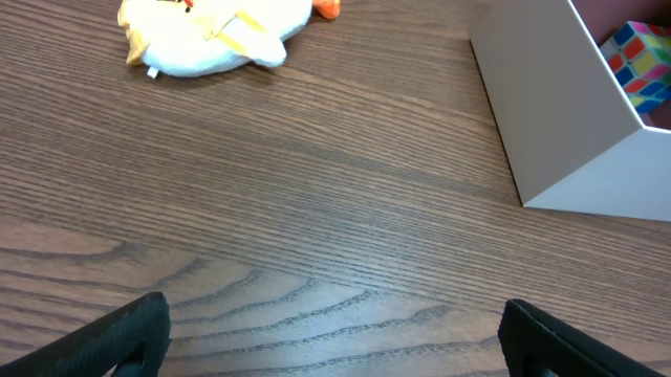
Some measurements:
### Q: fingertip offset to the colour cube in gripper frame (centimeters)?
26.6 centimetres to the right, 5.3 centimetres up and 25.4 centimetres forward

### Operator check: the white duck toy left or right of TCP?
Left

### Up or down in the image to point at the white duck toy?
Up

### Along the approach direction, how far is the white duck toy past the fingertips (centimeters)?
16.3 centimetres

